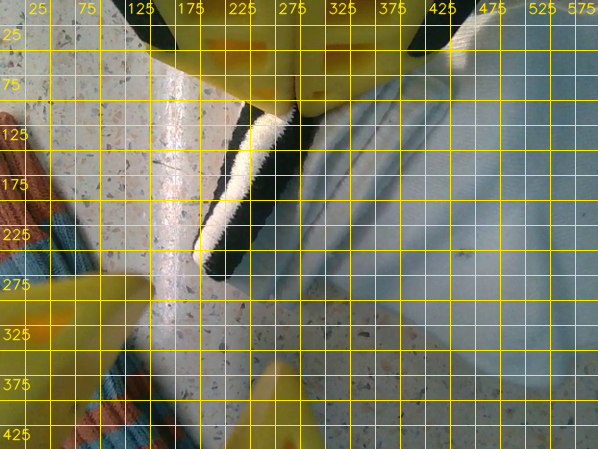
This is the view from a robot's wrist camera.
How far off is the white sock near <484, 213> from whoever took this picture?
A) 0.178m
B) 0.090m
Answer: B
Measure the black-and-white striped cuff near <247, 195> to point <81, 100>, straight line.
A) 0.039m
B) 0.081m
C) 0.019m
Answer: B
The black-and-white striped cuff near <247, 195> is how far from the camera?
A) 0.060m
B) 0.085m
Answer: B
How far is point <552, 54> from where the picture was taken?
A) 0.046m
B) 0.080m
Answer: B
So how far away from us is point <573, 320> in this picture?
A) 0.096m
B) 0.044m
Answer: A
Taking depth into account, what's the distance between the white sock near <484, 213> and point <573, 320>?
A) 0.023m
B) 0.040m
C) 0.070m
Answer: B
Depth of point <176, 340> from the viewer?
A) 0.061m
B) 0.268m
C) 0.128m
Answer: C
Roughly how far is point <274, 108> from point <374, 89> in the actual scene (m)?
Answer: 0.023m
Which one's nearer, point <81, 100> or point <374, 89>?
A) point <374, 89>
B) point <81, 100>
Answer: A
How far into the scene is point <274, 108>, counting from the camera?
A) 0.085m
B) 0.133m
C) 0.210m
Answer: A
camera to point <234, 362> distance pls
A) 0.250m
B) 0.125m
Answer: B
